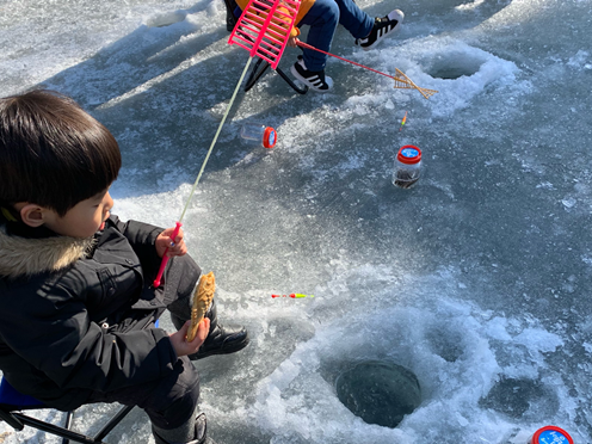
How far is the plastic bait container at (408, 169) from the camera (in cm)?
298.0
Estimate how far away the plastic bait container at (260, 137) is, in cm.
343.0
